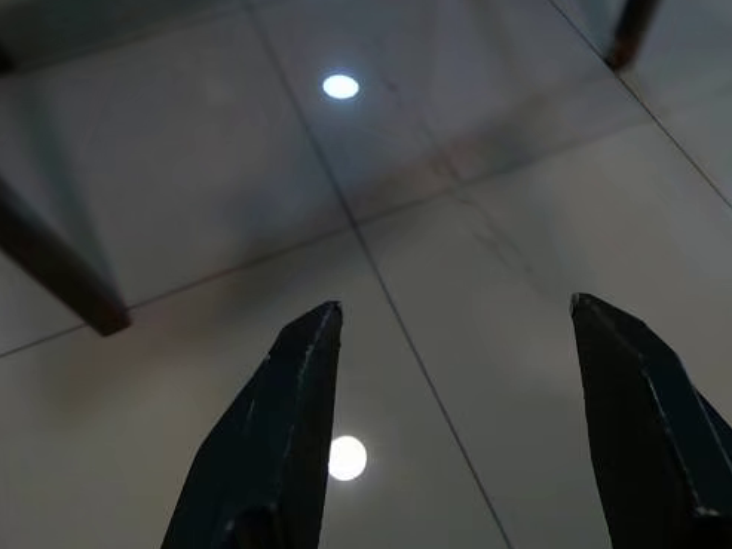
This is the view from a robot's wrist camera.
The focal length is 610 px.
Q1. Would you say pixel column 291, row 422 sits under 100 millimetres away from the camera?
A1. Yes

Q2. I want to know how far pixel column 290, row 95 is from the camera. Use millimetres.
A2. 1025 millimetres

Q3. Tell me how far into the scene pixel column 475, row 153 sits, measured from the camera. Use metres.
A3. 0.94 metres

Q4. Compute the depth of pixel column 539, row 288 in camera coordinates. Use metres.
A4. 0.83 metres

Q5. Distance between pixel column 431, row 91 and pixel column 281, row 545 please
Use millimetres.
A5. 1009 millimetres

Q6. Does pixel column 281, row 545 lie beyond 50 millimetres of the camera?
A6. Yes

